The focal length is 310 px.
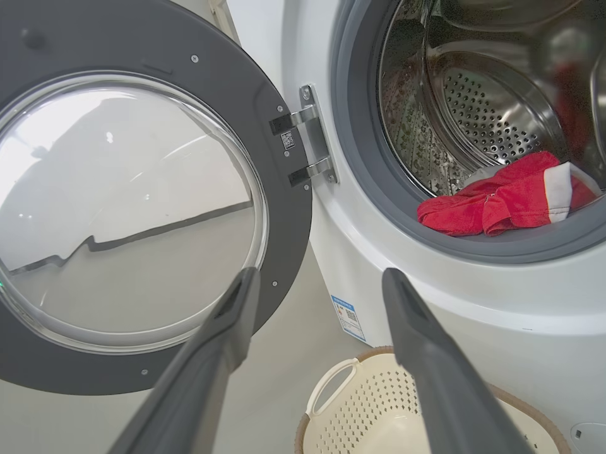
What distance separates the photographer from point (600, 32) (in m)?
0.354

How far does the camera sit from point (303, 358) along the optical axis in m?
0.632

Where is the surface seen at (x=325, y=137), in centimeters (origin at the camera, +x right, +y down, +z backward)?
(3.0, -11.6, -39.7)

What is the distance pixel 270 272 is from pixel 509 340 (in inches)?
11.72

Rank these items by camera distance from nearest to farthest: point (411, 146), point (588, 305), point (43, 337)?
point (588, 305), point (43, 337), point (411, 146)

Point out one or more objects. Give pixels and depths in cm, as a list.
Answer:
- steel drum (475, 113): 51.4 cm

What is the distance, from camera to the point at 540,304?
0.979ft

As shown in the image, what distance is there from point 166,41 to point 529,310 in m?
0.466

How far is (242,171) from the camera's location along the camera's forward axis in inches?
14.85

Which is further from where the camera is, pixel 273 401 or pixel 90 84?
pixel 273 401

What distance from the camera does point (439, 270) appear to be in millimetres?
376

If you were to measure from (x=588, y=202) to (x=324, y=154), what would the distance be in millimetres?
295

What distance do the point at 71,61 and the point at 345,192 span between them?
33.2cm

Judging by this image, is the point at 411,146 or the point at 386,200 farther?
the point at 411,146

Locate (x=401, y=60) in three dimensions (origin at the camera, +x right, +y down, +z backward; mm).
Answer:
(159, -269, -484)

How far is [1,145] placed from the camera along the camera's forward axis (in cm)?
28.2

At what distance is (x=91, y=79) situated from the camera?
0.294 meters

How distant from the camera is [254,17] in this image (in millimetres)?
354
